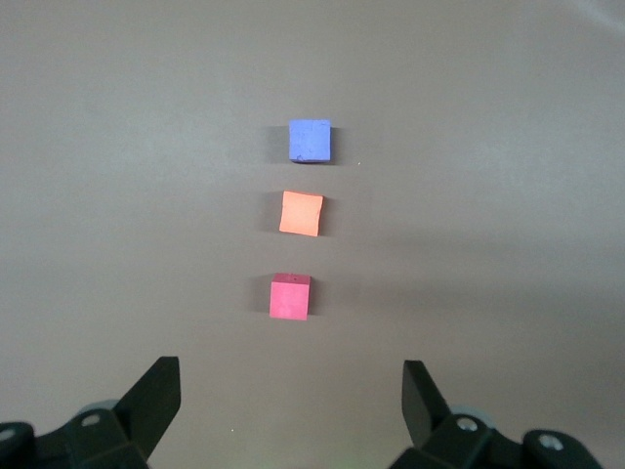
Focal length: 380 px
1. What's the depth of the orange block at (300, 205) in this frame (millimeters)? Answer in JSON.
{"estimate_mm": 590}
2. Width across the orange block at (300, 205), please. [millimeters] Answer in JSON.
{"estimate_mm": 56}
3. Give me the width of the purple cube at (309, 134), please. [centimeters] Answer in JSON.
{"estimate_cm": 5.8}
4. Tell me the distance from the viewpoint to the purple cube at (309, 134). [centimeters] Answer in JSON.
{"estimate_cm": 56.2}
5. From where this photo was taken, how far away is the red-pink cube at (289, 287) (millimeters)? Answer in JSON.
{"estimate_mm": 600}
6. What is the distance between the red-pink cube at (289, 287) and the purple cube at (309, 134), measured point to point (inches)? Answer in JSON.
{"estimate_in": 9.4}
